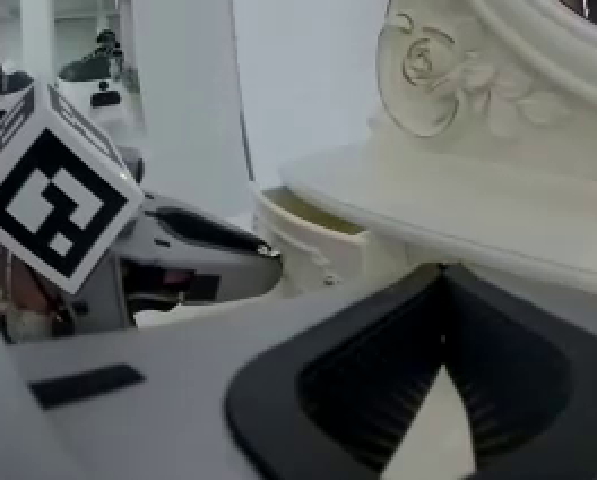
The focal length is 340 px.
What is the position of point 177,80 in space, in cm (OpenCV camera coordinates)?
(-32.6, -36.7, 84.1)

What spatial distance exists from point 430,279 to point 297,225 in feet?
0.564

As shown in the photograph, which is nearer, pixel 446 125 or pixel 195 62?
pixel 446 125

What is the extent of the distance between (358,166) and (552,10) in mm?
237

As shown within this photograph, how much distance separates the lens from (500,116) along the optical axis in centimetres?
24.3

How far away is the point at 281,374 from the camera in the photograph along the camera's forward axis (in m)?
0.075

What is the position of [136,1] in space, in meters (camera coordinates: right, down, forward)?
(-0.434, -0.505, 0.717)

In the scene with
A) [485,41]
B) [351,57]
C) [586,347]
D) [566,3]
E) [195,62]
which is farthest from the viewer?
[195,62]

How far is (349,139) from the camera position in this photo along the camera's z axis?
1.794ft

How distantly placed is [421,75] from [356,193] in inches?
5.18

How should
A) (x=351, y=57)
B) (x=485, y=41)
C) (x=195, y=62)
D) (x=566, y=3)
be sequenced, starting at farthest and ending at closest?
(x=195, y=62)
(x=351, y=57)
(x=485, y=41)
(x=566, y=3)

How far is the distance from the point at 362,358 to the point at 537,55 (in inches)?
9.26

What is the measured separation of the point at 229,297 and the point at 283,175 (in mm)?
144

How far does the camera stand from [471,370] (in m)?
0.099

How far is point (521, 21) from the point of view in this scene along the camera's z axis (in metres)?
0.174

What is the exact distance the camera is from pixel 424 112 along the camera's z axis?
1.025ft

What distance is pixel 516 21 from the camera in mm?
178

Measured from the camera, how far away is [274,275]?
272 mm

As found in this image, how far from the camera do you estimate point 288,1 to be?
559 mm

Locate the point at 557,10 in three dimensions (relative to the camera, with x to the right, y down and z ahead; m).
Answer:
(0.170, -0.149, 0.148)

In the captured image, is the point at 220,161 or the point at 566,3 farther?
the point at 220,161

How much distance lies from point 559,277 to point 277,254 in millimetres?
200

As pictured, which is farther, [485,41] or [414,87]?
[414,87]
